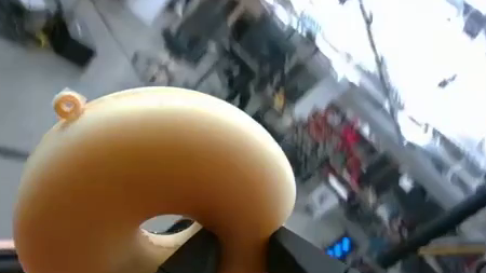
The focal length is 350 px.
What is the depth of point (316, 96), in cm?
393.3
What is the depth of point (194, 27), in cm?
423.8
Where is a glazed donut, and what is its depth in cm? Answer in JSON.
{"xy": [154, 151], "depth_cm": 8.6}
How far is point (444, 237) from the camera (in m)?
0.931
